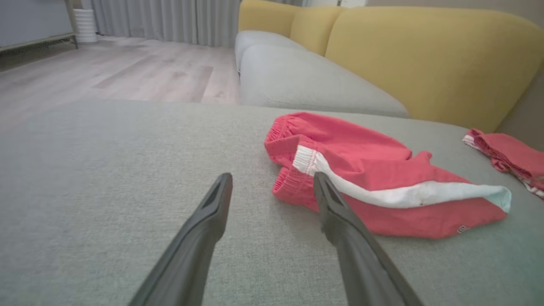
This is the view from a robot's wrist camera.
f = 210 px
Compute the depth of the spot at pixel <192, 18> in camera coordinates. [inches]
118 in
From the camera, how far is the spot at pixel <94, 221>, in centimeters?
18 cm
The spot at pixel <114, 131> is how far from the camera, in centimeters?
29 cm
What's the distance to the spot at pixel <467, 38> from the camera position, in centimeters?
59 cm
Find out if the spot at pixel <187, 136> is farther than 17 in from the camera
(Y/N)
N
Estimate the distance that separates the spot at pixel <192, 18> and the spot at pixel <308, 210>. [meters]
3.73 m
